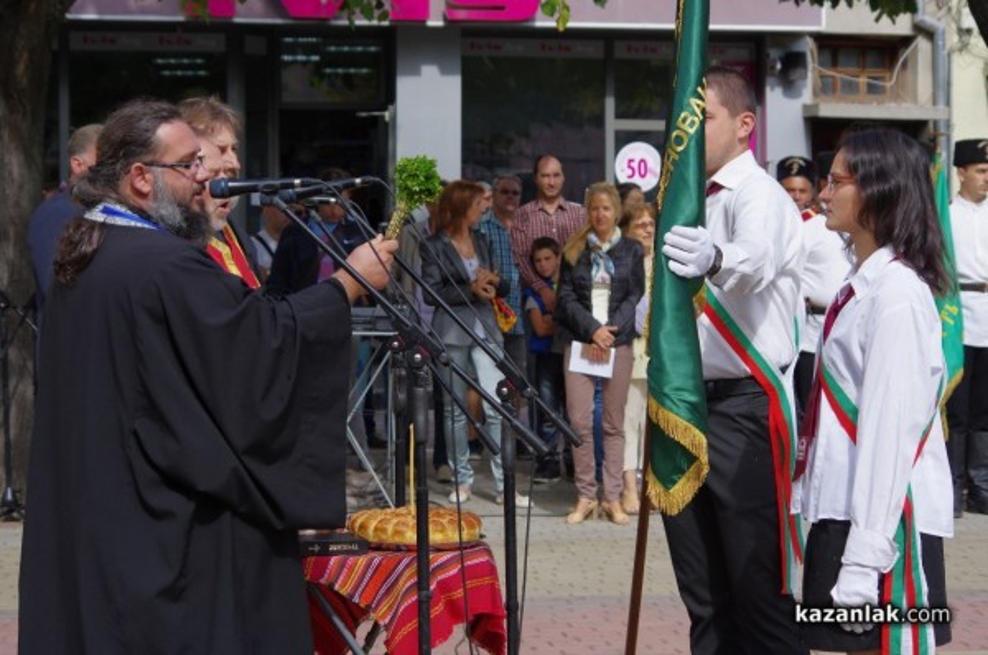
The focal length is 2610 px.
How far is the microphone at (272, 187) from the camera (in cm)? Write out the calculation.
Opposite edges: (208, 183), (320, 183)
Physical size parallel to the image plane ≈ 29.1 cm
Apparent size = 320 − 208 = 112 px
Distance = focal length × physical size ÷ apparent size = 2610 × 29.1 ÷ 112 = 678.1 cm
